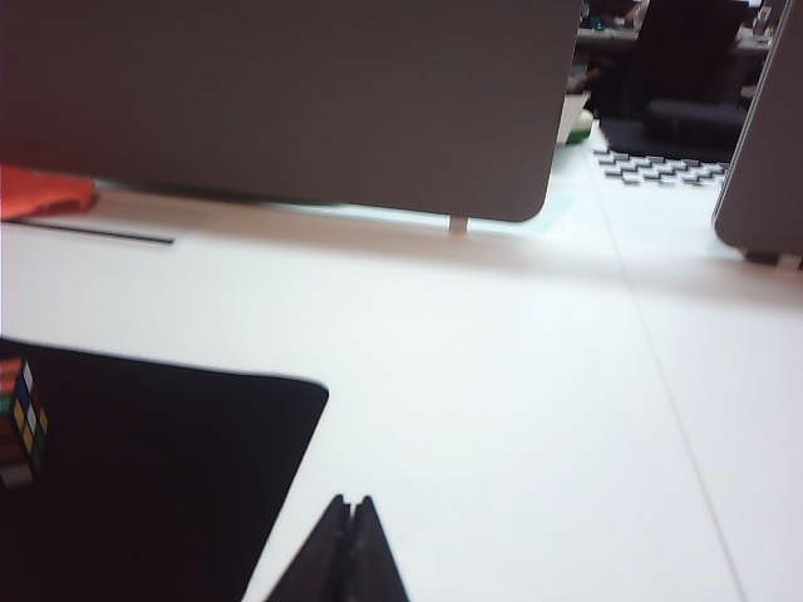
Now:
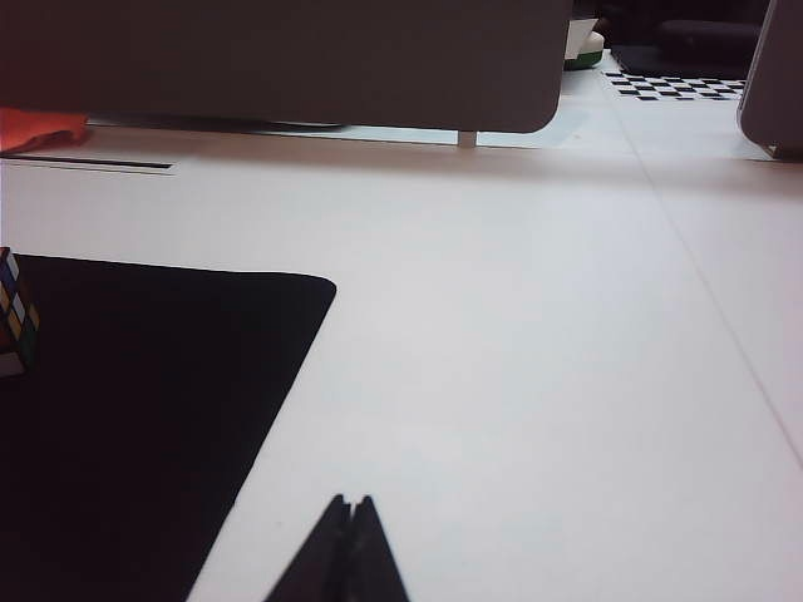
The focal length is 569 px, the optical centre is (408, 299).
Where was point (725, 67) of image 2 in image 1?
[707, 149]
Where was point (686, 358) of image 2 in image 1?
[651, 487]
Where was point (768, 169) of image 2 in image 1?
[738, 272]
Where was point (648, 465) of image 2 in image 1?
out of view
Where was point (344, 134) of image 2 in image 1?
[342, 212]
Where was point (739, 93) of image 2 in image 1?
[717, 185]
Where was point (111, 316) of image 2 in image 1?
[114, 419]
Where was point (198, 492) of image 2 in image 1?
out of view
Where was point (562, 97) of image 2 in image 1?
[551, 181]
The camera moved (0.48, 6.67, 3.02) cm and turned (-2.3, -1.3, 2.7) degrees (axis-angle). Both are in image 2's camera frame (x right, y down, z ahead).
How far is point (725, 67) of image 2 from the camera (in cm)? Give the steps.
Match in image 1: (707, 149)
Lens distortion: small
Without the rotation = (707, 149) rotated by (2.3, 1.3, -2.7) degrees = (719, 108)
Disparity in y = 108 − 67 = 41 px
Pixels from centre = 108 − 299 = -191 px
Depth = (focal length × move down − pixels from centre × move ahead) / disparity = (569 × 6.67 − (-191) × 3.02) / 41 = (3795.23 − (-576.82)) / 41 = 4372.05 / 41 = 106.6 cm
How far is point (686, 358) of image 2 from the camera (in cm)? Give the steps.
Match in image 1: (651, 487)
Lens distortion: small
Without the rotation = (651, 487) rotated by (2.3, 1.3, -2.7) degrees = (671, 452)
Disparity in y = 452 − 358 = 94 px
Pixels from centre = 452 − 299 = 153 px
Depth = (focal length × move down − pixels from centre × move ahead) / disparity = (569 × 6.67 − 153 × 3.02) / 94 = (3795.23 − 462.06) / 94 = 3333.17 / 94 = 35.5 cm
